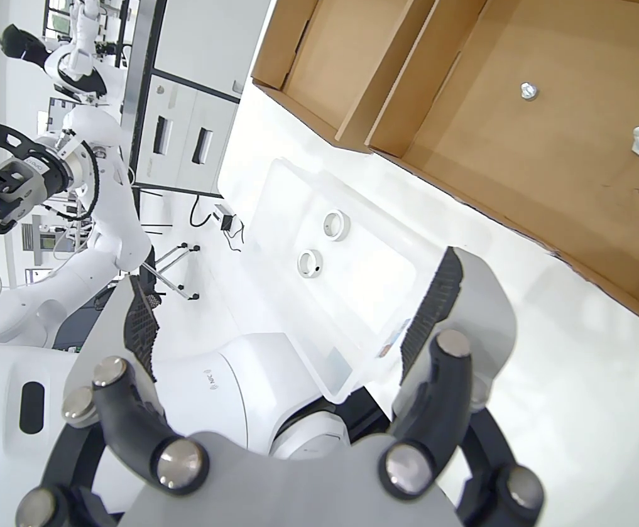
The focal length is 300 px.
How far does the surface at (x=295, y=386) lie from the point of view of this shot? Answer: ~497 millimeters
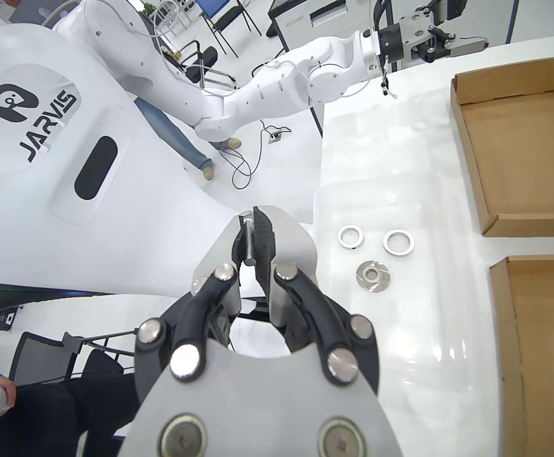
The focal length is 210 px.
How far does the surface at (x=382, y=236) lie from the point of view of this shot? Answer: ~388 millimeters
